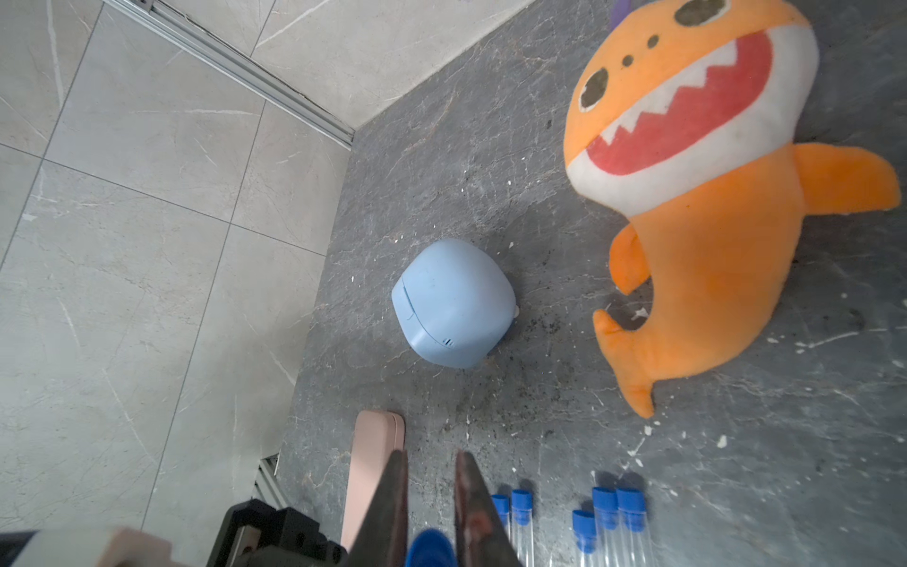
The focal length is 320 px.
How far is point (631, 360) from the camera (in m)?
0.206
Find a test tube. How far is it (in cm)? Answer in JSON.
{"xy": [521, 499], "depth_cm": 24.9}
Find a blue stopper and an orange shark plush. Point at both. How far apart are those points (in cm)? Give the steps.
Blue stopper: at (584, 520), depth ≈ 21.5 cm
Orange shark plush: at (681, 150), depth ≈ 16.0 cm
Gap across the image ≈ 21.4 cm
Depth gap = 21.5 - 16.0 = 5.5 cm
Straight-line distance = √(gap across the image² + depth gap²) = √(21.4² + 5.5²) = 22.1 cm
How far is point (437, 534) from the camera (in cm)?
6.7
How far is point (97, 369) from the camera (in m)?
0.512
